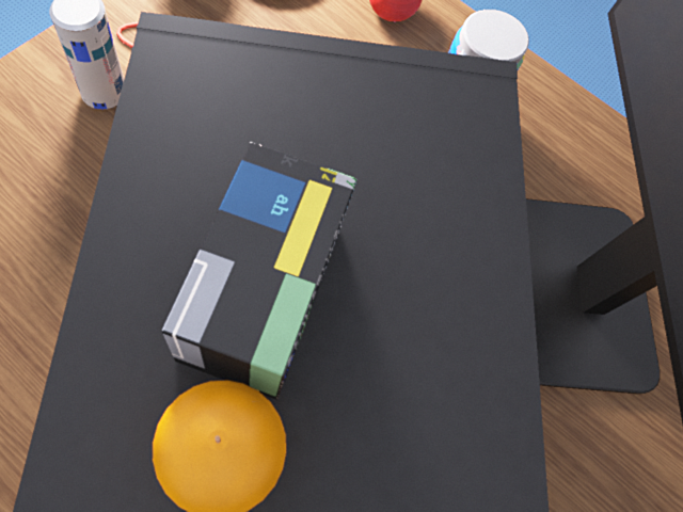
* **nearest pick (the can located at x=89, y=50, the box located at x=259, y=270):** box
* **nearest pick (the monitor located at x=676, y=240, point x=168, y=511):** point x=168, y=511
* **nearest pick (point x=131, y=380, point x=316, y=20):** point x=131, y=380
